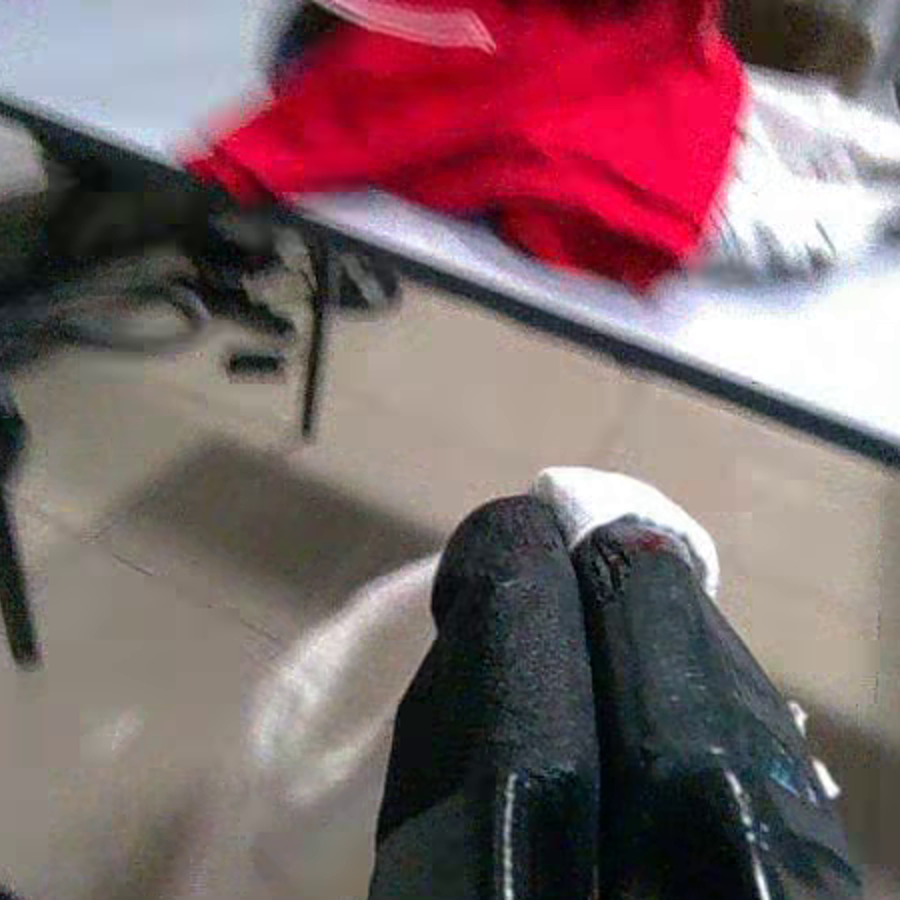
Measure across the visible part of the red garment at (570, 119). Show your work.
True size ≈ 22.7 cm
Edge pixels: (307, 63), (729, 154)
Apparent size = √((729 - 307)² + (154 - 63)²) = 432 px
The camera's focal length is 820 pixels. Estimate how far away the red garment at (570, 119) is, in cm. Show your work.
Distance = focal length · true size / apparent size = 820 · 22.7 / 432 = 43.1 cm
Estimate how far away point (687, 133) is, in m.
0.43
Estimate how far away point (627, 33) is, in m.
0.46
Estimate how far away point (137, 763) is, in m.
0.86
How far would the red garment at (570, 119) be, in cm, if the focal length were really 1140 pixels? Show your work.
Distance = focal length · true size / apparent size = 1140 · 22.7 / 432 = 59.9 cm
